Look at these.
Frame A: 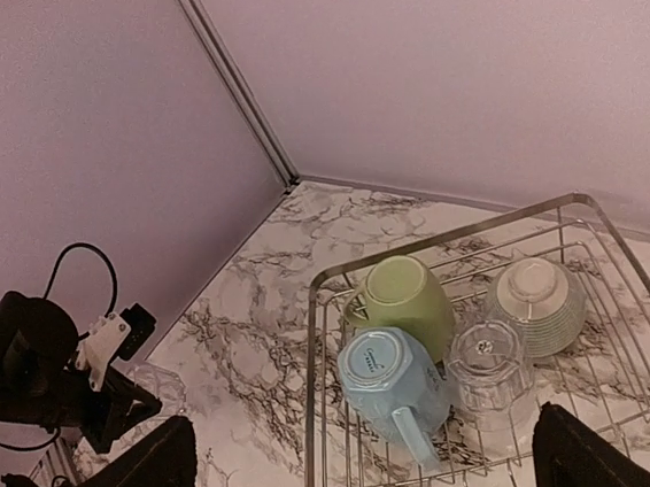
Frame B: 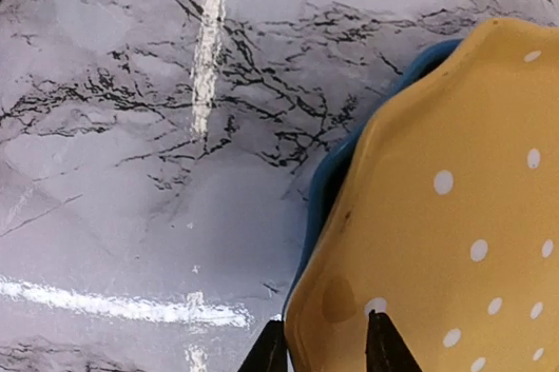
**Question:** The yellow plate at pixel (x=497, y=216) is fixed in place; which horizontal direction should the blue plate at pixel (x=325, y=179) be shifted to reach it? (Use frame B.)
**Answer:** right

